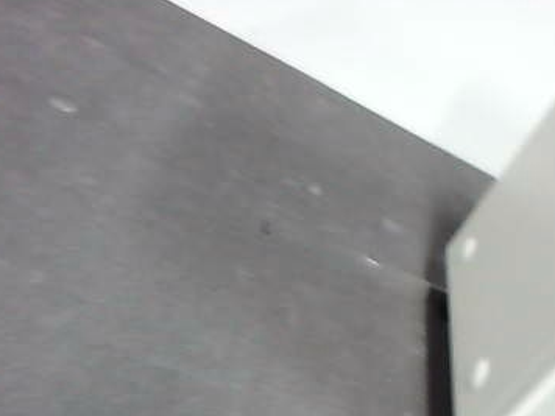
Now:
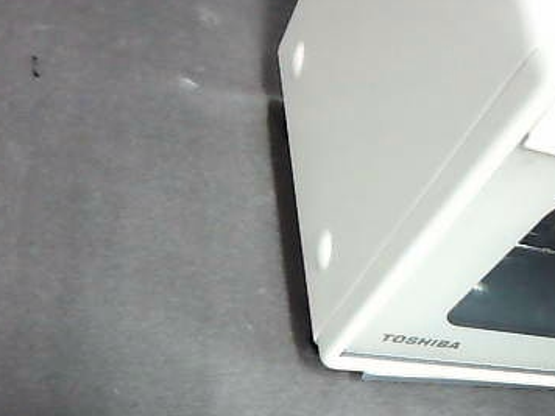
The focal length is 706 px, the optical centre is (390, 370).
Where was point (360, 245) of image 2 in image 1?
[518, 362]
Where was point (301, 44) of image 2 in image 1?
[473, 238]
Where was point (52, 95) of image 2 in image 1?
[273, 246]
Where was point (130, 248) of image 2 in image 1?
[311, 357]
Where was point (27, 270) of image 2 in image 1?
[234, 352]
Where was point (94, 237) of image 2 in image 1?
[286, 343]
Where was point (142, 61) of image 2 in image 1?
[339, 241]
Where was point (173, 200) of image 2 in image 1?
[348, 333]
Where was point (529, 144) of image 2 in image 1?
out of view
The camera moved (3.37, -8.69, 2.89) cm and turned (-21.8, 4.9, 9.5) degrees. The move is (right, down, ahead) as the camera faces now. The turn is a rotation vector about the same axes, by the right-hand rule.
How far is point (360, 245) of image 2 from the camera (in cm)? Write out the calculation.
Match in image 1: (518, 362)
Lens distortion: small
Corrected for the turn = (518, 362) rotated by (21.8, -4.9, -9.5) degrees = (437, 63)
Disparity in y = 63 - 245 = -182 px
Pixels from centre = 63 - 370 = -307 px
Depth = (focal length * move down - pixels from centre * move ahead) / disparity = (706 * (-8.69) - (-307) * 2.89) / (-182) = (-6135.14 - (-887.23)) / (-182) = -5247.91 / (-182) = 28.8 cm
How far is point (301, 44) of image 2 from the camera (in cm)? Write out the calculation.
Match in image 1: (473, 238)
Lens distortion: small
Corrected for the turn = (473, 238) rotated by (21.8, -4.9, -9.5) degrees = (369, -84)
Disparity in y = -84 - 44 = -128 px
Pixels from centre = -84 - 370 = -454 px
Depth = (focal length * move down - pixels from centre * move ahead) / disparity = (706 * (-8.69) - (-454) * 2.89) / (-128) = (-6135.14 - (-1312.06)) / (-128) = -4823.08 / (-128) = 37.7 cm
